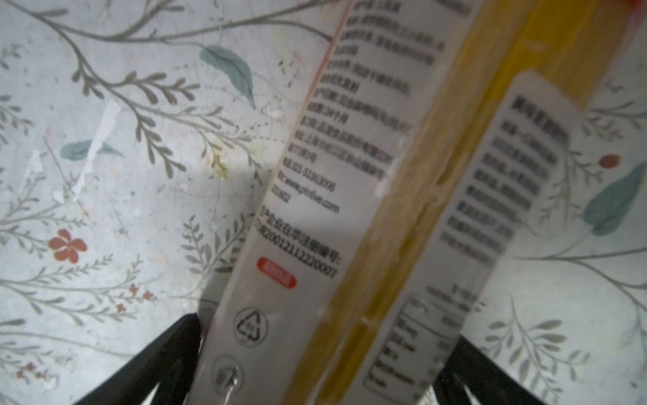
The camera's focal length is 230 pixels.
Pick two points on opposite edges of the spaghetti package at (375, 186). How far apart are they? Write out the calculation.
Real size ≈ 7.2 cm
Edges: (286, 145), (506, 247)
Apparent size = sqrt((506 - 286)^2 + (247 - 145)^2) = 242 px
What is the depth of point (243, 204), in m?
0.093
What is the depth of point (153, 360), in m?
0.066
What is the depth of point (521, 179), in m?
0.064
